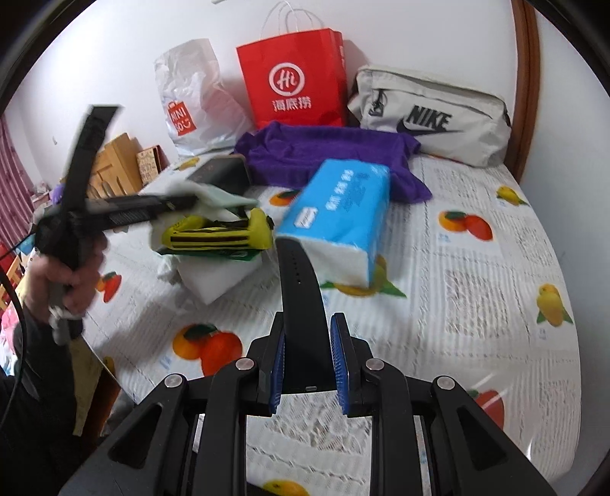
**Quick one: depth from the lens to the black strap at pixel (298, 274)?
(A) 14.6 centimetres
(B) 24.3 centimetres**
(A)

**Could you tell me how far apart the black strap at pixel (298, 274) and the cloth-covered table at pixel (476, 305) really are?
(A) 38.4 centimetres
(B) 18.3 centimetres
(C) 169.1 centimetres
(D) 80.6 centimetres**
(B)

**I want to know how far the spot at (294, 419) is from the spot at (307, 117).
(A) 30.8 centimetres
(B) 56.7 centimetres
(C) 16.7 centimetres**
(B)

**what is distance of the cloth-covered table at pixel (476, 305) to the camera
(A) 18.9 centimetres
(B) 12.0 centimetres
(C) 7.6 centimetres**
(A)

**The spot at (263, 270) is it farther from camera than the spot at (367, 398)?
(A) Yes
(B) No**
(A)

